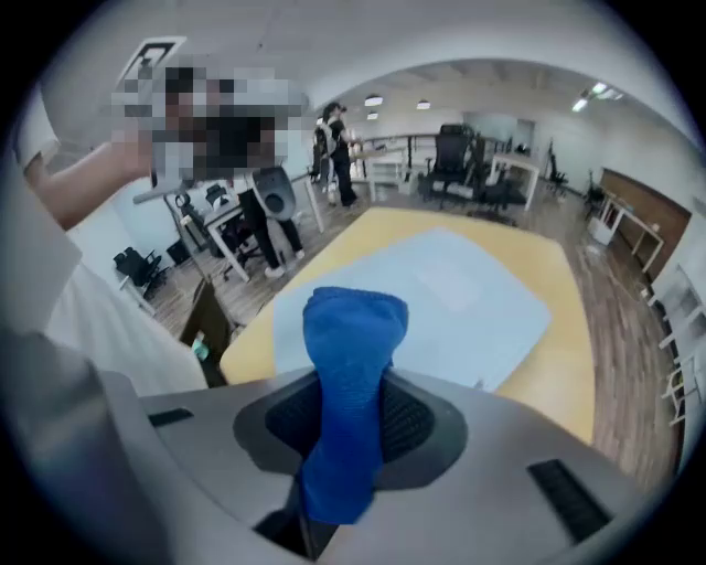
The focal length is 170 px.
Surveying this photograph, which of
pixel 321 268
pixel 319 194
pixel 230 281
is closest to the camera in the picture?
pixel 321 268

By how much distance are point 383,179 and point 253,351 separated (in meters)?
3.981

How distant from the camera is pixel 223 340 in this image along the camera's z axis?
2.146 ft

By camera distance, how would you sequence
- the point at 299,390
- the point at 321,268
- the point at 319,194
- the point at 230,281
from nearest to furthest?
the point at 299,390 < the point at 321,268 < the point at 230,281 < the point at 319,194

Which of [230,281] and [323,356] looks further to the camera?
[230,281]

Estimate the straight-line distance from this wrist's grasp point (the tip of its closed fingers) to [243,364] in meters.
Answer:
0.243

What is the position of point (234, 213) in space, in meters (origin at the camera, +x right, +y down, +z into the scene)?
(-1.146, -0.662, 1.304)

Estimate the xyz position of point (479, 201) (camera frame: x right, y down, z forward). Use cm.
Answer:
(134.7, -89.6, 146.2)

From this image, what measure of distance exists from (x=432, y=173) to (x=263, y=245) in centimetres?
241.3

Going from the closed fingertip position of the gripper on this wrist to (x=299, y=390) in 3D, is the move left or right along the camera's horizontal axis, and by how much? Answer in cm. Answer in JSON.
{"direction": "left", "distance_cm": 2.3}

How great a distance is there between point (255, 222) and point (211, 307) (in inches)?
41.75

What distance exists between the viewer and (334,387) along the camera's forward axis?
8.4cm

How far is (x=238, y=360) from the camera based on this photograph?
245mm

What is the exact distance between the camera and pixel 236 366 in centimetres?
23.6

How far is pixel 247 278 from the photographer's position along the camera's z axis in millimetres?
1681

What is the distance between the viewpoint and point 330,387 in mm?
84

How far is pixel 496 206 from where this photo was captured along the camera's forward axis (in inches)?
58.81

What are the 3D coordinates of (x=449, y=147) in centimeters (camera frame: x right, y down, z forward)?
(136.1, -197.8, 182.4)

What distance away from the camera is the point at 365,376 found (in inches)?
3.28

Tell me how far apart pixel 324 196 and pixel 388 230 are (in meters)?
3.599

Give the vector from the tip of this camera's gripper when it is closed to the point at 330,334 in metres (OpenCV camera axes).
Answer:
(-0.006, -0.026, -0.020)

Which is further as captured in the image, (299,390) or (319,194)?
(319,194)

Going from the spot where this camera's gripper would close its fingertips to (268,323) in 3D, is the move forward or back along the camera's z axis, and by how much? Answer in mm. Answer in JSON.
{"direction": "forward", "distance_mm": 186}

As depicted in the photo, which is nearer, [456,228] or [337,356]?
[337,356]

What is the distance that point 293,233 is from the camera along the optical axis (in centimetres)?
171.6

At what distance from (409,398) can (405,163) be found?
3.545m

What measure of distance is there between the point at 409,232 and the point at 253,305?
1547 millimetres
